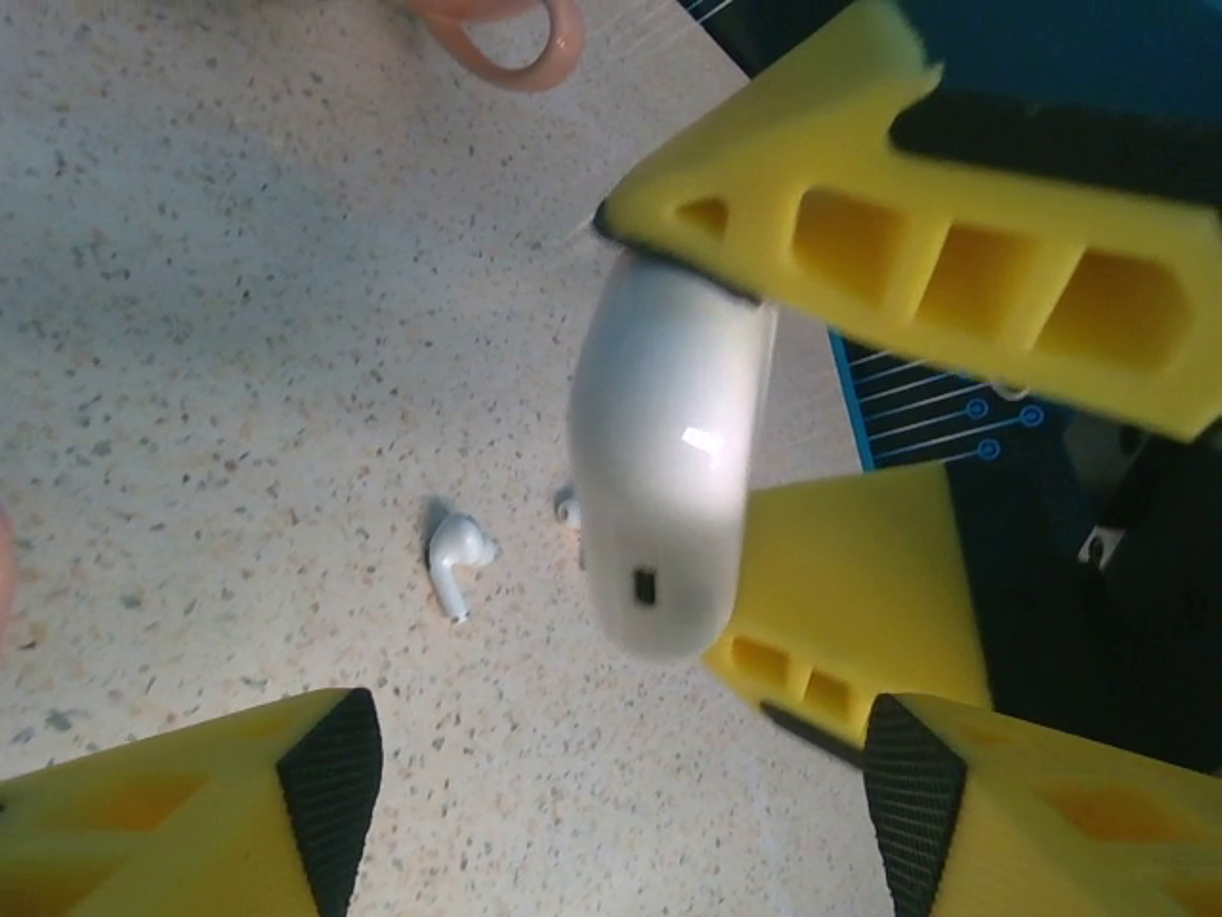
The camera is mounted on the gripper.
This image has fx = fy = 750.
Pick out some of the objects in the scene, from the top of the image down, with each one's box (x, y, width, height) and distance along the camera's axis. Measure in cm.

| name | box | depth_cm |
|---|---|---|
| blue cutting mat | [832, 334, 235, 136] | 67.9 |
| white wireless earbud | [556, 489, 26, 42] | 28.4 |
| white wireless earbud | [428, 514, 68, 109] | 23.0 |

